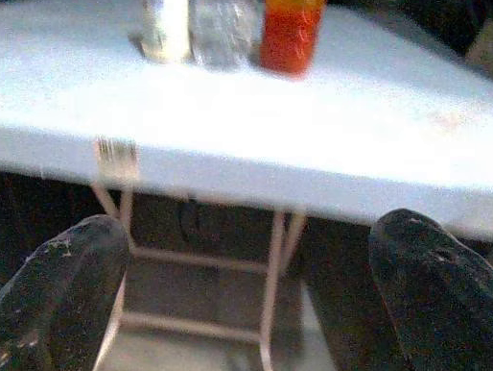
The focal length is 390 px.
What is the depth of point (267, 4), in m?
0.378
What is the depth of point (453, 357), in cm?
6.9
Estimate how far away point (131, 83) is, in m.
0.356
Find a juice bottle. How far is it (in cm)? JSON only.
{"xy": [292, 31], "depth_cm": 38.3}
